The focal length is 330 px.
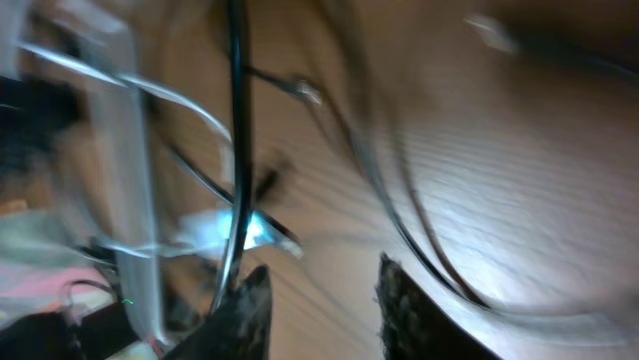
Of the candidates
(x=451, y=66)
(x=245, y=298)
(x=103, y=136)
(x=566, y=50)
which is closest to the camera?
(x=245, y=298)

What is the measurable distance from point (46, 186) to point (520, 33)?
85.4 cm

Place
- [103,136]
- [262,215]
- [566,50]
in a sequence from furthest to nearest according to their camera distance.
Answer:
[103,136] > [262,215] > [566,50]

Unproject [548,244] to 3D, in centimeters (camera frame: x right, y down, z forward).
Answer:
(10.0, 2.8, 13.9)

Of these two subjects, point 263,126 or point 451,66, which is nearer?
point 451,66

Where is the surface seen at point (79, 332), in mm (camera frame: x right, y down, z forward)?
(-287, 186, 388)

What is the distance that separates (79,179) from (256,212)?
436mm

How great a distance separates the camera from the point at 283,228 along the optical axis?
0.798ft

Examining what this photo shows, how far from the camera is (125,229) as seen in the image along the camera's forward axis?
0.450 metres

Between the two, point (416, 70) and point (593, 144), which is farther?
point (416, 70)

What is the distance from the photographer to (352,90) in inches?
7.12

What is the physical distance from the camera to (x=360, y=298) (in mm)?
212

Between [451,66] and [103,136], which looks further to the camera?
[103,136]

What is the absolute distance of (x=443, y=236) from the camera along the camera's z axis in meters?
0.168

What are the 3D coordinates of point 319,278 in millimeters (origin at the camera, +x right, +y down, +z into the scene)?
(2, 71, 232)

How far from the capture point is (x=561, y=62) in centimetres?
12.3

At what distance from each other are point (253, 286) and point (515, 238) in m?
0.124

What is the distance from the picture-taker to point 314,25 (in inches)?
7.35

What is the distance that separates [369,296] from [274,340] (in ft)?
0.413

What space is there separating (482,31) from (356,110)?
71mm

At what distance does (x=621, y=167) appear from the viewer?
0.390ft

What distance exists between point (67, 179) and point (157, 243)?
31.6cm

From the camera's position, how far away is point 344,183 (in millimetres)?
199
